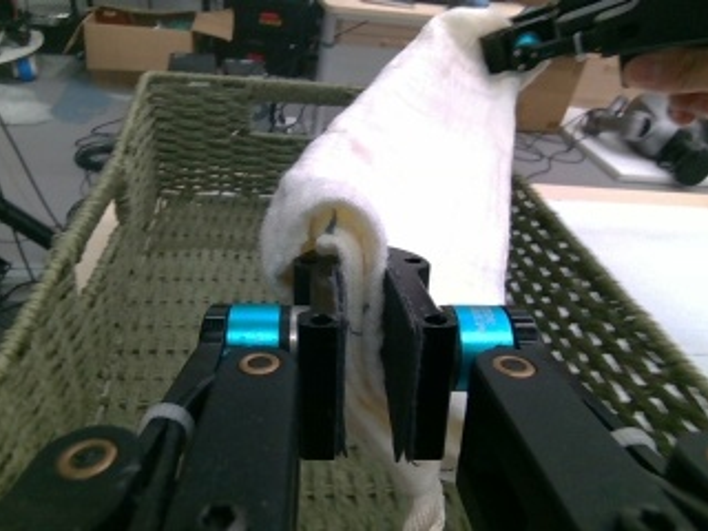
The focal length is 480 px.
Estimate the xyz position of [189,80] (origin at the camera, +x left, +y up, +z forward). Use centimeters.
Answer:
(13.4, 15.0, 37.8)

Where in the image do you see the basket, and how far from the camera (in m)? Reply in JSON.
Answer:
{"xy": [206, 142], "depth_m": 0.412}

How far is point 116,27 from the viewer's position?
2182 millimetres

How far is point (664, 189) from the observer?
223.6 centimetres

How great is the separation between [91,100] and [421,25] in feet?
5.358

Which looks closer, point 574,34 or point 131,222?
point 574,34

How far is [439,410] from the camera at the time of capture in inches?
3.24

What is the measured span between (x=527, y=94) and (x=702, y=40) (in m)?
2.461

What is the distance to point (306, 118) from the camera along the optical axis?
2220mm

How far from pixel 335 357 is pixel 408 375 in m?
0.013

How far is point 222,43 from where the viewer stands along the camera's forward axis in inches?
94.59

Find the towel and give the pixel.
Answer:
[417, 155]

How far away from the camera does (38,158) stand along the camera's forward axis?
1.727 m

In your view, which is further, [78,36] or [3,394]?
[78,36]

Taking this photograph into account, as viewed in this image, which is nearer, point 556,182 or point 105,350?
point 105,350

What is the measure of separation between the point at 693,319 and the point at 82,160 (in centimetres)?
190.3

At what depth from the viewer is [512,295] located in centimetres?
31.3

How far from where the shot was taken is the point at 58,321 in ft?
0.643

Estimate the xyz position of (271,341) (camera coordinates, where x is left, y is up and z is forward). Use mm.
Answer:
(14, -13, 80)
